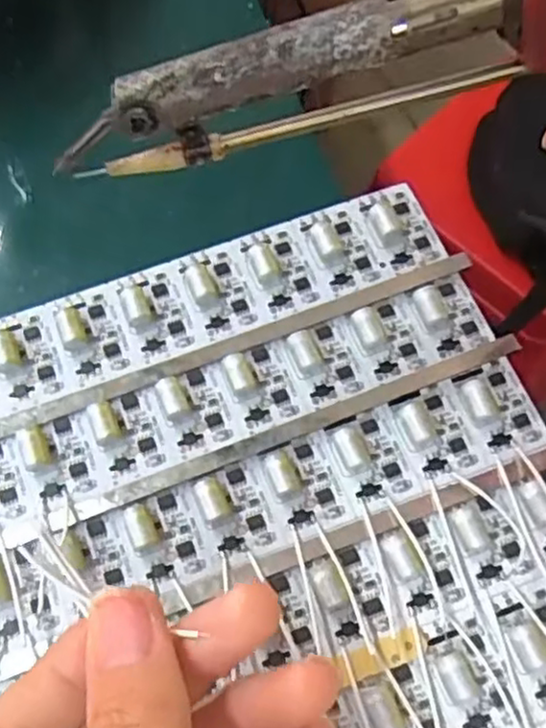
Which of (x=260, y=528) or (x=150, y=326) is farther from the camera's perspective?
(x=150, y=326)

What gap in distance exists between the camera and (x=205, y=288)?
0.750ft

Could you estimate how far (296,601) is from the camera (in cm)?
19.5

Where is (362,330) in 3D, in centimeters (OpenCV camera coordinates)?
(2.8, -0.9, 22.7)

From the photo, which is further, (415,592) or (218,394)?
(218,394)

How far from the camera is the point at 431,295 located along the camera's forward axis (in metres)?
0.232

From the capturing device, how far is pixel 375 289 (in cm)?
23.8

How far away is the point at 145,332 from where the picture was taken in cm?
22.9

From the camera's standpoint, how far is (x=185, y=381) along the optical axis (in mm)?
222

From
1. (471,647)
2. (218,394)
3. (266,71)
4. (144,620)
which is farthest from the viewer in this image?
(218,394)

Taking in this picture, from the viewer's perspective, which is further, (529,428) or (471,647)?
(529,428)

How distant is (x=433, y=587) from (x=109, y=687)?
0.363 ft

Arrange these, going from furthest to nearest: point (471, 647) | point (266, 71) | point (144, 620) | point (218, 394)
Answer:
point (218, 394) > point (471, 647) > point (266, 71) > point (144, 620)

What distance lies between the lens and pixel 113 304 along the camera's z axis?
234 millimetres

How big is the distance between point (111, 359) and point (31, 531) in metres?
0.061

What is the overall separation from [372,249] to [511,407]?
71 millimetres

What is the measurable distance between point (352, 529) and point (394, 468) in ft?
0.079

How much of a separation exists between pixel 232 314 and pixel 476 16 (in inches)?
4.39

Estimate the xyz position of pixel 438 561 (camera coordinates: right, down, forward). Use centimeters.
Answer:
(4.9, 6.0, 20.3)

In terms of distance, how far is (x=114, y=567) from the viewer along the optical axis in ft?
0.642

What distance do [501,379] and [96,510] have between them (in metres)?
0.135

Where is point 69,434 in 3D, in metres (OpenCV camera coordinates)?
(-0.065, 0.023, 0.212)

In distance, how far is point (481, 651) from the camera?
0.192 metres
